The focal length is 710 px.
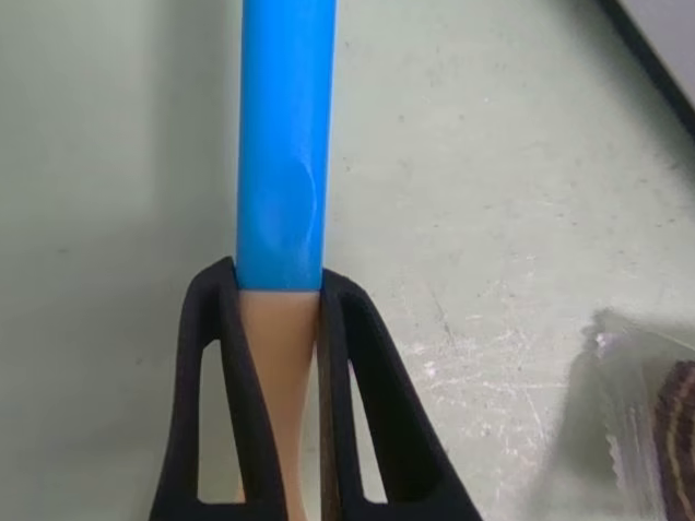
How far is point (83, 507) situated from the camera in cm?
13.9

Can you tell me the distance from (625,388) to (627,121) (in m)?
0.06

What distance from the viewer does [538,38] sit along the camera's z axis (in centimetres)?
15.3

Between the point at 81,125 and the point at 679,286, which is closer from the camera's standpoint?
the point at 81,125

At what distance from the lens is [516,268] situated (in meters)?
0.15

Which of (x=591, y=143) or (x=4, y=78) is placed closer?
(x=4, y=78)

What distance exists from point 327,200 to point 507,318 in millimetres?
46

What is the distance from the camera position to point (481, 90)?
0.15 metres

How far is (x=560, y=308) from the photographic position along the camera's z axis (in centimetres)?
15.7

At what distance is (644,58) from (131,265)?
111mm

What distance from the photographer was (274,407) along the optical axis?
5.76 inches

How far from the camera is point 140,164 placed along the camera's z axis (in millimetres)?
138

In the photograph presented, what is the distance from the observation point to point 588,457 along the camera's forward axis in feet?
0.53

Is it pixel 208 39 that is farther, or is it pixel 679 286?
pixel 679 286

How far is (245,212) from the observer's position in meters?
0.14

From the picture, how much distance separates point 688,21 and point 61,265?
0.12 m

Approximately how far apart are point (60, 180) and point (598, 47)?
111mm

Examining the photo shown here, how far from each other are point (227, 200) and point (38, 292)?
0.04 metres

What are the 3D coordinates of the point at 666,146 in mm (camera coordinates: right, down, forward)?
(64, -23, 160)

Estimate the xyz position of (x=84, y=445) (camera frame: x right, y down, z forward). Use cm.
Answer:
(-5.5, 3.9, 13.9)

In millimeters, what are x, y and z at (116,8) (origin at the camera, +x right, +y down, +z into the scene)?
(-45, -49, 135)
